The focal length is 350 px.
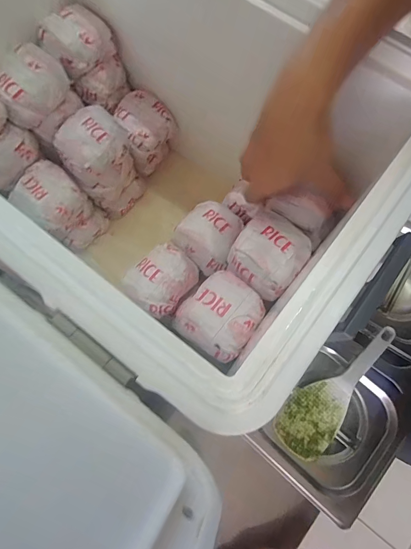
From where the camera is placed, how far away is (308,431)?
0.399m

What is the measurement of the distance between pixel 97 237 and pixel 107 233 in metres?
0.016

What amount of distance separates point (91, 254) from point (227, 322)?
27.9 cm

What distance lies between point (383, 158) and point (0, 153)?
41.1cm

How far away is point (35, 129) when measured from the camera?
0.436 m

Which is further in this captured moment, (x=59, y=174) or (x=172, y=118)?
(x=172, y=118)

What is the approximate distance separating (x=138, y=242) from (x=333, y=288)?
365mm

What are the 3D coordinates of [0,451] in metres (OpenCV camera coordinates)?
(-0.393, 0.342, 0.694)

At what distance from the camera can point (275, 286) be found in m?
0.341

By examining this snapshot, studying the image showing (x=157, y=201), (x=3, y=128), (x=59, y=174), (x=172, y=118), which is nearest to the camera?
(x=3, y=128)

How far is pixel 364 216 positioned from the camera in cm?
24.8

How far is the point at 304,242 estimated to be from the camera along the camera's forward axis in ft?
1.153

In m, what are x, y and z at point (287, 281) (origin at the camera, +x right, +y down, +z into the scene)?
(0.083, 0.007, 0.343)

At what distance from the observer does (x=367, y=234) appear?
242mm

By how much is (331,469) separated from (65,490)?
0.516 meters

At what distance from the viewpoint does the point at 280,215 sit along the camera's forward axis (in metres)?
0.366

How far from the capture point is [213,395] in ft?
0.612

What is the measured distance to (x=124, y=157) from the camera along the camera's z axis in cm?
46.7

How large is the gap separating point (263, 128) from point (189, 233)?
14.4cm

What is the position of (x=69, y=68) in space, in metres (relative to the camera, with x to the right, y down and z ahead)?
(-0.162, -0.246, 0.433)

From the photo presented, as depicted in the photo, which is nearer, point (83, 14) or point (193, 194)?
point (83, 14)

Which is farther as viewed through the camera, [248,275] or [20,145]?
[20,145]

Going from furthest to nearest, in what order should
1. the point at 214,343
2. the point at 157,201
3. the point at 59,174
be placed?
the point at 157,201
the point at 59,174
the point at 214,343
